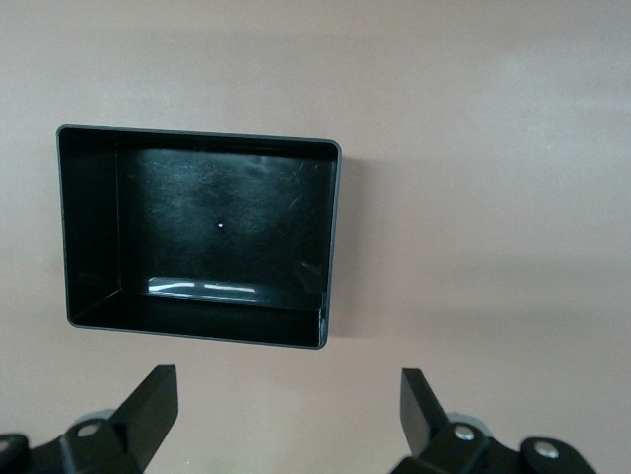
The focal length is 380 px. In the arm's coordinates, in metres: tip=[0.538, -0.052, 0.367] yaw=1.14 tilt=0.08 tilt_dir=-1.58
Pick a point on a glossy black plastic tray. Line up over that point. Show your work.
Glossy black plastic tray: at (198, 234)
Where the gripper would land: (327, 243)
Offset right in the picture ≈ -0.176 m
Offset up in the picture ≈ 0.013 m
Picture right, in the arm's axes = (cos(yaw), sin(yaw)) = (cos(1.14), sin(1.14)) = (0.418, 0.909)
Picture up, in the arm's axes = (-sin(yaw), cos(yaw)) = (-0.909, 0.418)
Move = offset right * picture right + offset up * picture up = -0.176 * (0.418, 0.909) + 0.013 * (-0.909, 0.418) = (-0.085, -0.155) m
Target = tip + move = (0.538, -0.052) + (-0.085, -0.155) = (0.453, -0.207) m
Length of the move = sqrt((-0.085)^2 + (-0.155)^2) = 0.177 m
Already lined up (within 0.02 m)? 0.177 >= 0.02, so no
